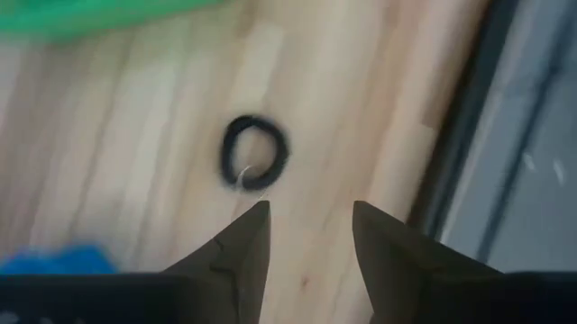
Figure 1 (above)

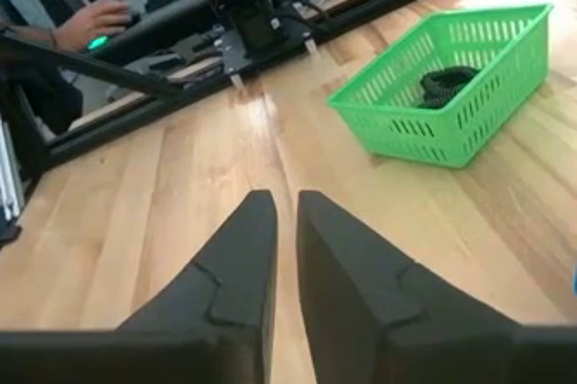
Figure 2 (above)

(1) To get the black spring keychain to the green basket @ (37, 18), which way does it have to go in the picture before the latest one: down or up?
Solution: Up.
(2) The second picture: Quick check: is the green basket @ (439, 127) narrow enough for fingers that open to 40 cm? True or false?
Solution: True.
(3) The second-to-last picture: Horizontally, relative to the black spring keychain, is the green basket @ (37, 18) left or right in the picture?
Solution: Left.
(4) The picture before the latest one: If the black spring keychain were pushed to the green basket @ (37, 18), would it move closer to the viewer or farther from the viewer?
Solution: Closer.
